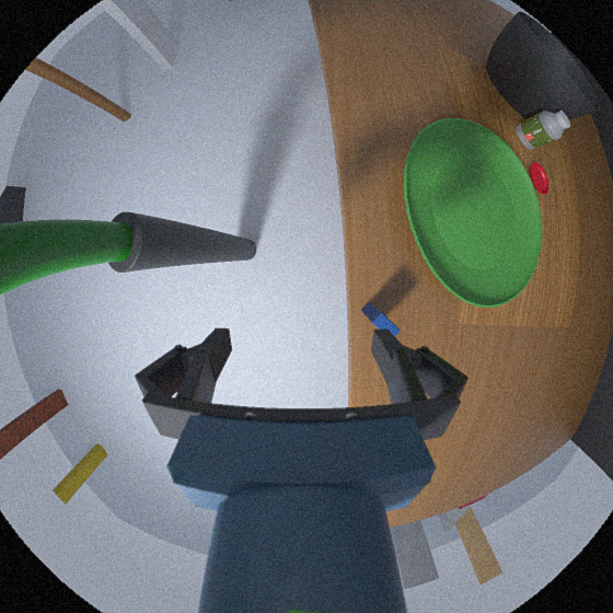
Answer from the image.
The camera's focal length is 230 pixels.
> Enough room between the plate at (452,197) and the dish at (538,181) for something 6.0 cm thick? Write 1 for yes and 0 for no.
0
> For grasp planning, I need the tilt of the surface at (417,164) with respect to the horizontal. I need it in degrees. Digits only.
26
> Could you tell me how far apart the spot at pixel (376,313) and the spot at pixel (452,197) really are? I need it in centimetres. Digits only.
19.5
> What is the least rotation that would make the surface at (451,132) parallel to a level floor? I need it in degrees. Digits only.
27
